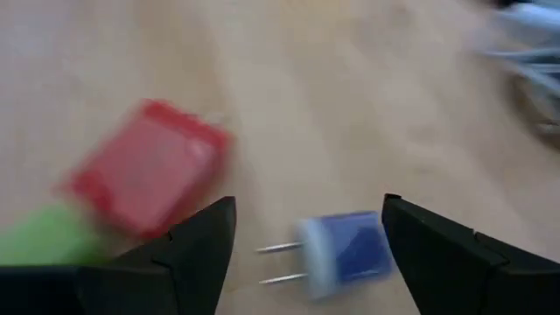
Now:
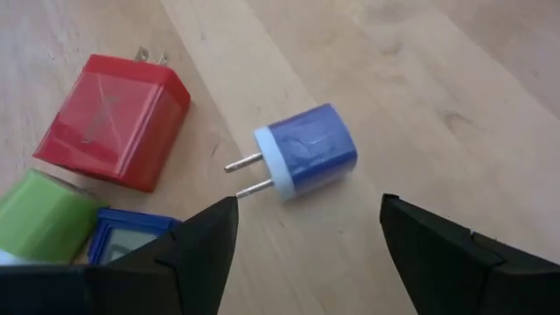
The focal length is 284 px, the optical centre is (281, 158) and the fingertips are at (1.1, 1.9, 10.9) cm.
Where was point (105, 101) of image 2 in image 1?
[152, 149]
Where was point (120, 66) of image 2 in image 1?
[177, 120]
